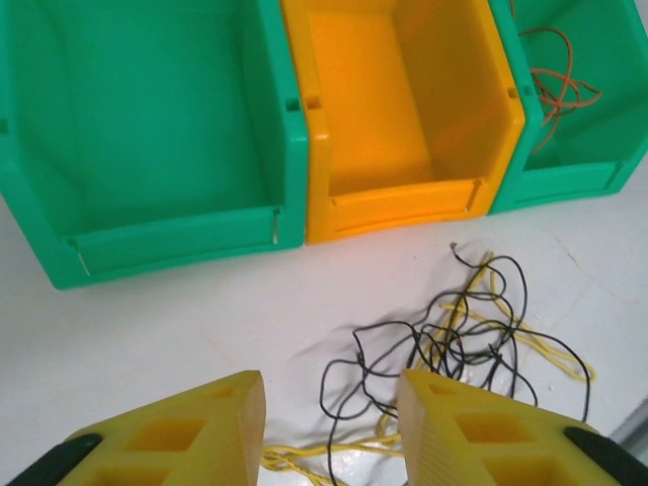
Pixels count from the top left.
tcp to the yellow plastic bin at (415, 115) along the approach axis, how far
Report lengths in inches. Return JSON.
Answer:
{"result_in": 9.0}
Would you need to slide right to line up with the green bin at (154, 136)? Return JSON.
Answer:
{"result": false}
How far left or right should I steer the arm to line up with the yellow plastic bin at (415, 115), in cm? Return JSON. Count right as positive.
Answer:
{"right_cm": 6.2}
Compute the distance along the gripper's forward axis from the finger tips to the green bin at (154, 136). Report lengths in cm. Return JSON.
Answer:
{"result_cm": 16.7}
